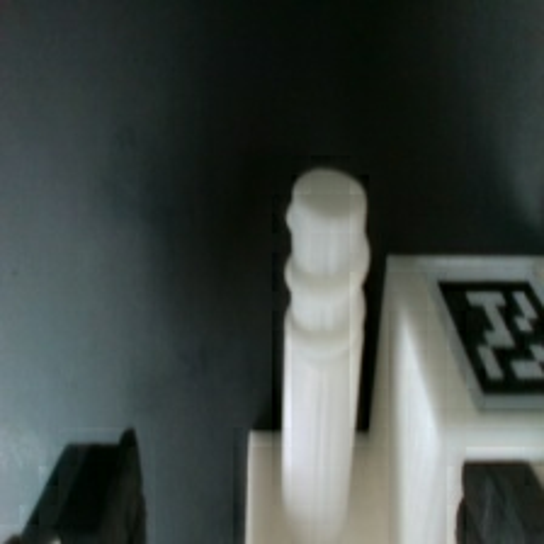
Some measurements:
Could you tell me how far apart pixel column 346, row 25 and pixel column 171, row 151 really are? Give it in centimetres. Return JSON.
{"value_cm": 3.5}
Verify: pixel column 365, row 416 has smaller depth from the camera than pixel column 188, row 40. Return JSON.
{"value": false}
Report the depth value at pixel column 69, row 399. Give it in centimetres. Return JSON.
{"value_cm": 9.0}
